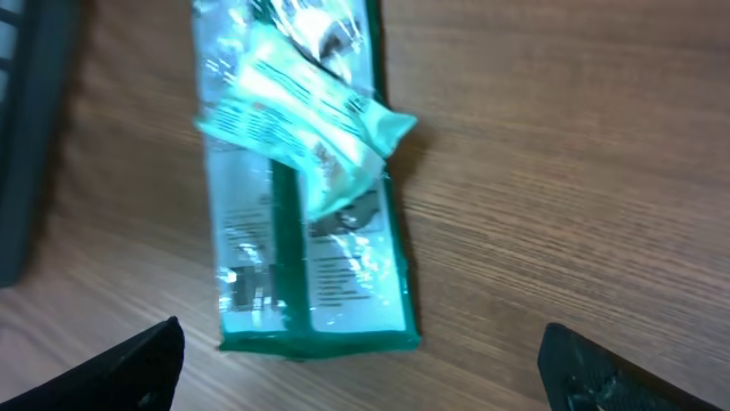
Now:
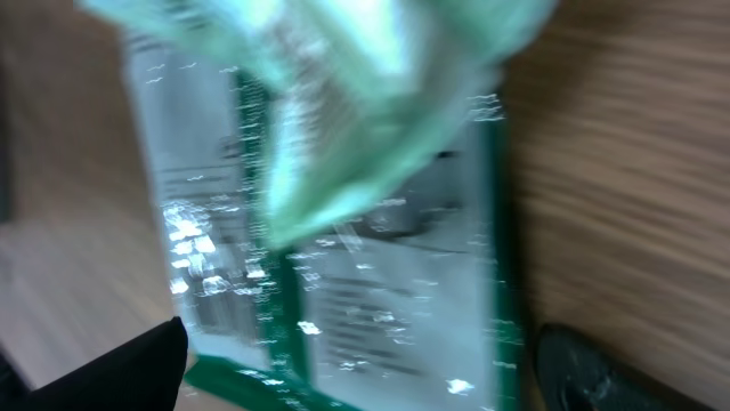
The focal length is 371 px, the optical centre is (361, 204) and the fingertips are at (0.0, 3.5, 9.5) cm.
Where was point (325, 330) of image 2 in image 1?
[317, 288]
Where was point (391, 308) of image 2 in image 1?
[352, 267]
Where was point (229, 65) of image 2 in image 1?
[272, 159]
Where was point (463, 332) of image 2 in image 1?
[386, 269]
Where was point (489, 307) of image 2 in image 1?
[395, 253]
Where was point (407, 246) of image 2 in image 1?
[358, 233]
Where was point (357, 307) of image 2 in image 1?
[334, 271]
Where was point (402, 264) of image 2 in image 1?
[356, 241]
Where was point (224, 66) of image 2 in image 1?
[267, 159]
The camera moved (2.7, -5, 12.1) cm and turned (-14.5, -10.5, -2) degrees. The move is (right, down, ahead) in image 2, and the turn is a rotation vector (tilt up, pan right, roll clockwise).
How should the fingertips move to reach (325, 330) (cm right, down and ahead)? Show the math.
In image 1: (317, 288)
Lens distortion: small
Without the rotation = (317, 288) rotated by (14.5, 10.5, 2) degrees = (385, 192)
Shift in y = 192 − 330 = -138 px
Pixels from centre = 192 − 204 = -12 px
Depth = (focal length × move down − pixels from centre × move ahead) / shift = (371 × (-5) − (-12) × 12.1) / (-138) = (-1855 − (-145.2)) / (-138) = -1709.8 / (-138) = 12.4 cm
Right of the camera = (x − centre x) × depth / focal length = (325 − 361) × 12.4 / 371 = -1.2 cm
Down from the camera = (y − centre y) × depth / focal length = (330 − 204) × 12.4 / 371 = 4.2 cm
From the fingertips = (right, down, depth) − fingertips = (-1.2, 4.2, 12.4) − (0.0, 3.5, 9.5) = (-1.2, 0.7, 2.9) cm
Would the fingertips close on that exact spot? no
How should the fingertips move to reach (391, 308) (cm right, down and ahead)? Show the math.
In image 1: (352, 267)
Lens distortion: small
Without the rotation = (352, 267) rotated by (14.5, 10.5, 2) degrees = (420, 173)
Shift in y = 173 − 308 = -135 px
Pixels from centre = 173 − 204 = -31 px
Depth = (focal length × move down − pixels from centre × move ahead) / shift = (371 × (-5) − (-31) × 12.1) / (-135) = (-1855 − (-375.1)) / (-135) = -1479.9 / (-135) = 11.0 cm
Right of the camera = (x − centre x) × depth / focal length = (391 − 361) × 11.0 / 371 = 0.9 cm
Down from the camera = (y − centre y) × depth / focal length = (308 − 204) × 11.0 / 371 = 3.1 cm
From the fingertips = (right, down, depth) − fingertips = (0.9, 3.1, 11.0) − (0.0, 3.5, 9.5) = (0.9, -0.4, 1.5) cm
Would the fingertips close on that exact spot? no
